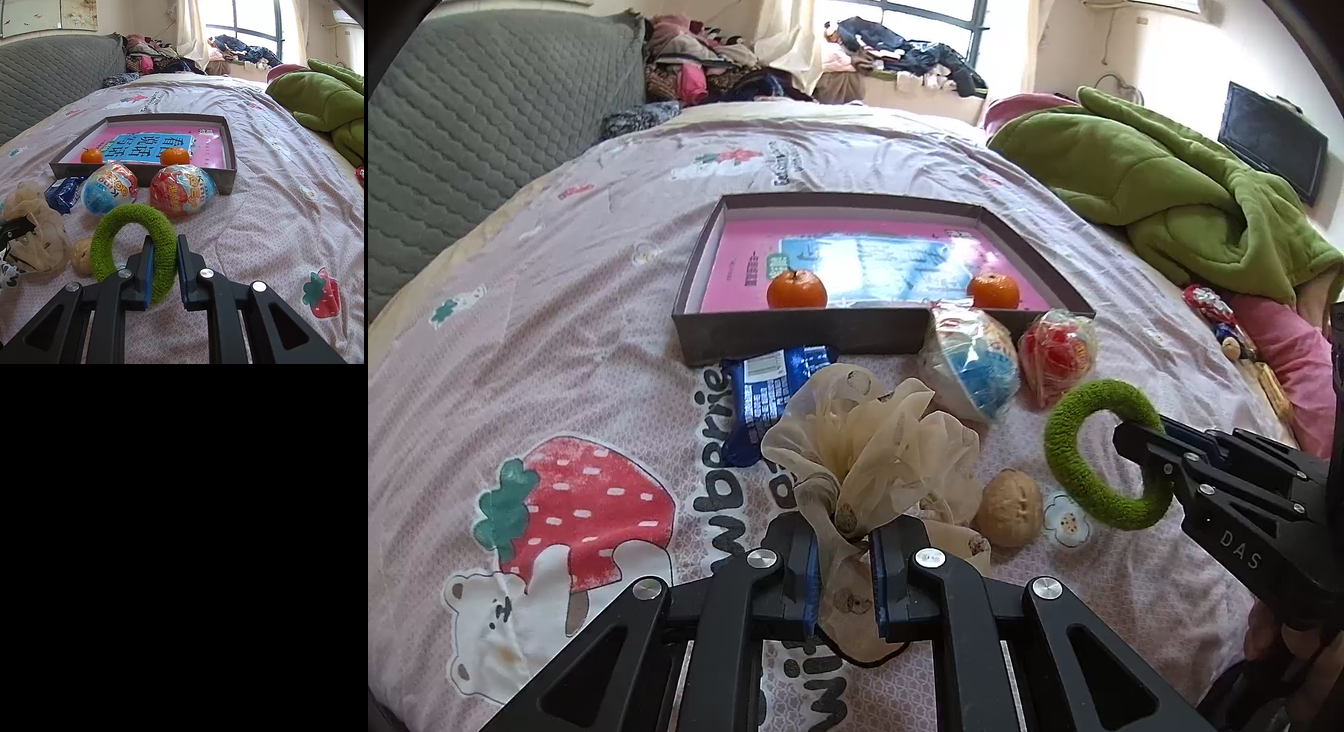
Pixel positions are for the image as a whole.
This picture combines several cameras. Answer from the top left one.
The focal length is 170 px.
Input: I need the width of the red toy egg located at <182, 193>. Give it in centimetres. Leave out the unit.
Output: 7.3
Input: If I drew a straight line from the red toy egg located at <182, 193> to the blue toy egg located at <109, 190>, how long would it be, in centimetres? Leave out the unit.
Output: 7.0
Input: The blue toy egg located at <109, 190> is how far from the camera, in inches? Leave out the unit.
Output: 6.4
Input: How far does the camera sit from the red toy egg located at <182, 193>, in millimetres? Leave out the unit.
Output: 161
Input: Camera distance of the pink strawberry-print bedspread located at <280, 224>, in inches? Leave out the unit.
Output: 6.5
